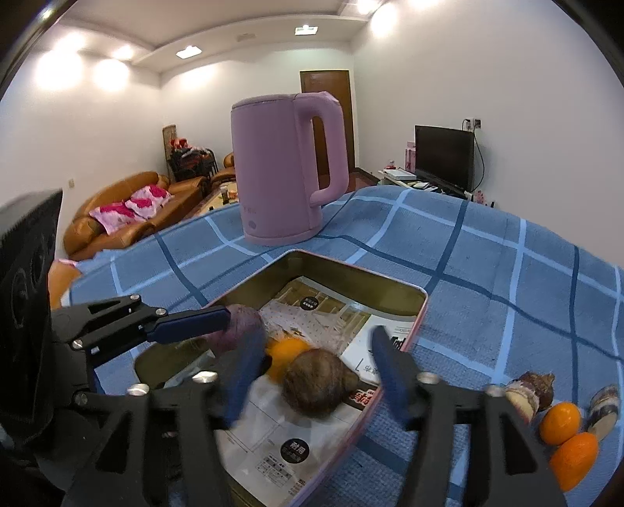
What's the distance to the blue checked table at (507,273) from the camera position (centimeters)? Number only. 24.0
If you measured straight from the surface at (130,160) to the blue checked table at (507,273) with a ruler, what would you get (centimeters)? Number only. 425.6
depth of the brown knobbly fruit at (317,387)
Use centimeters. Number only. 13.6
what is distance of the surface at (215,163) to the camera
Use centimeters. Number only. 364.9
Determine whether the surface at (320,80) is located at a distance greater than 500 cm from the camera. nope
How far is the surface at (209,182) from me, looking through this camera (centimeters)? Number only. 325.6
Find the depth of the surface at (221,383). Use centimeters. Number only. 7.6
